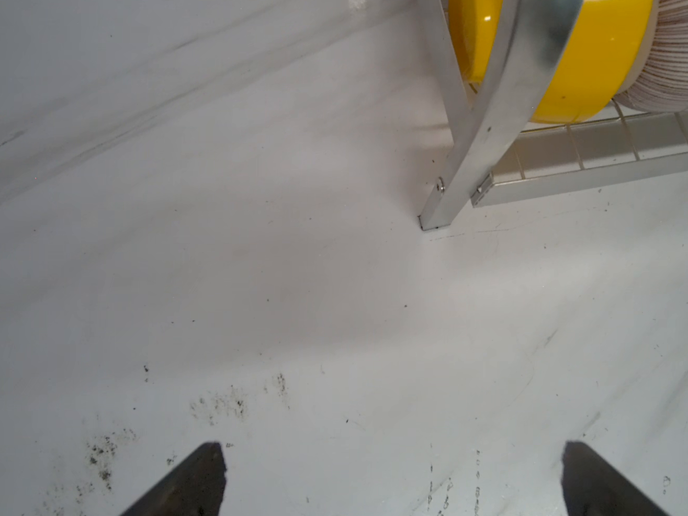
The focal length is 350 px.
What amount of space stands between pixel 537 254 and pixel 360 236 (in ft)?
0.39

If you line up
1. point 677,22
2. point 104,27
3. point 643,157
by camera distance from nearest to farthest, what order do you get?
point 677,22
point 643,157
point 104,27

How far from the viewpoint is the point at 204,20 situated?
26.6 cm

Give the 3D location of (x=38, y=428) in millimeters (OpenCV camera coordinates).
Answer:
(-161, 86, 214)

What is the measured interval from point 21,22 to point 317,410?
30.5 cm

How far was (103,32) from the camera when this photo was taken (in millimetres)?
265

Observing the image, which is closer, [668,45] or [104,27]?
[668,45]

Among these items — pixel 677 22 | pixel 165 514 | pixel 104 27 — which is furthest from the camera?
pixel 104 27

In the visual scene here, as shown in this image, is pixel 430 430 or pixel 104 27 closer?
pixel 430 430

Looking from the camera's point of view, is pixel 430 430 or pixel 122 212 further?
pixel 122 212

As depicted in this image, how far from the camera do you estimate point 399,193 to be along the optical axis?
0.768 ft

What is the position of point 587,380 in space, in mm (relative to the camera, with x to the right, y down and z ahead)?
(156, 73, 204)

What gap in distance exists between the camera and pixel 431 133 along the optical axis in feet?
0.80

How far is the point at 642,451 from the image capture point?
0.635 feet

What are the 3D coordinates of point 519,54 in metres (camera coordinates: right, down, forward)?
(0.050, -0.054, 0.095)

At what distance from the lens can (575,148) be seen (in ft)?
0.62

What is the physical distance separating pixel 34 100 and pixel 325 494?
0.29m

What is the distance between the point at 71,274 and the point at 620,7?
0.30 m

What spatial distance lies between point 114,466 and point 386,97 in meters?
0.26

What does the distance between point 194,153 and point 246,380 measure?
13.8 centimetres

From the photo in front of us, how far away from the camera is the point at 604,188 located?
0.23 m

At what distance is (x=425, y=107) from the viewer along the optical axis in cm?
24.7

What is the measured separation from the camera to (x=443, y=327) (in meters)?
0.21
